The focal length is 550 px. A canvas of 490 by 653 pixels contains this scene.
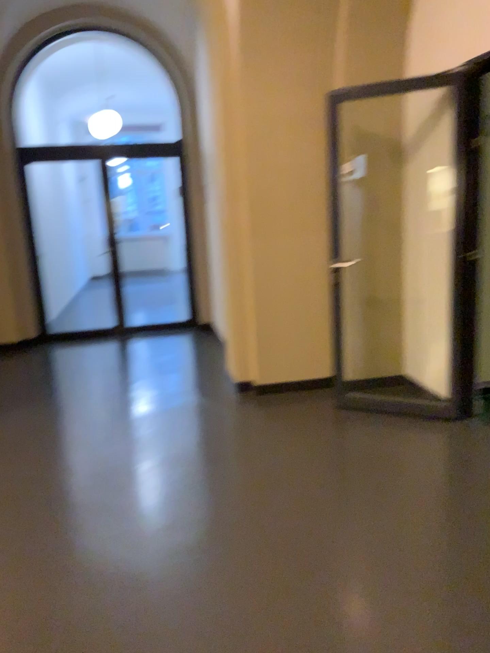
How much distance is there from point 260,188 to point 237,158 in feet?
0.91

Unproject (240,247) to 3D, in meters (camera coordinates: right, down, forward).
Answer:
(-0.03, -0.55, 4.16)

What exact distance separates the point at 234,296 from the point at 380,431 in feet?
4.88

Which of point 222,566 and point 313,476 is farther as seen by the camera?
point 313,476

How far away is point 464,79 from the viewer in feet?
10.7

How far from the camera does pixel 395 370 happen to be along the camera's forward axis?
4.19 meters

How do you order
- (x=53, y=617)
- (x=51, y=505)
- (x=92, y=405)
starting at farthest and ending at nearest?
(x=92, y=405)
(x=51, y=505)
(x=53, y=617)

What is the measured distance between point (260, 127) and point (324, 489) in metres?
2.58

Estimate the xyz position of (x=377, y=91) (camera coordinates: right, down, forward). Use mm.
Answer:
(842, -1432, 3441)

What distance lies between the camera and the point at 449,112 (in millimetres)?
3656

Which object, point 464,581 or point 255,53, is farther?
point 255,53

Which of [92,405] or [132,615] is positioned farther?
[92,405]

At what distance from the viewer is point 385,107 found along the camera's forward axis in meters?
3.92

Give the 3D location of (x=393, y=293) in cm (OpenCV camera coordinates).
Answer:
(109, -19, 401)

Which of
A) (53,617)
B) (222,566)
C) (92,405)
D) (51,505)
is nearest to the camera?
(53,617)

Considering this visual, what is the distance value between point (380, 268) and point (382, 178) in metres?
0.66

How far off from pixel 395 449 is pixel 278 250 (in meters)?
1.72

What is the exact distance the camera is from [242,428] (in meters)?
3.63

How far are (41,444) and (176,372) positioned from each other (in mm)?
1406

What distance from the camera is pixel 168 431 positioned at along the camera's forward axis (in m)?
3.65

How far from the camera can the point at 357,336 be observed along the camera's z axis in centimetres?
402

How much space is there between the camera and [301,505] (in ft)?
8.75

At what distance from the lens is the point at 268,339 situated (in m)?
4.28
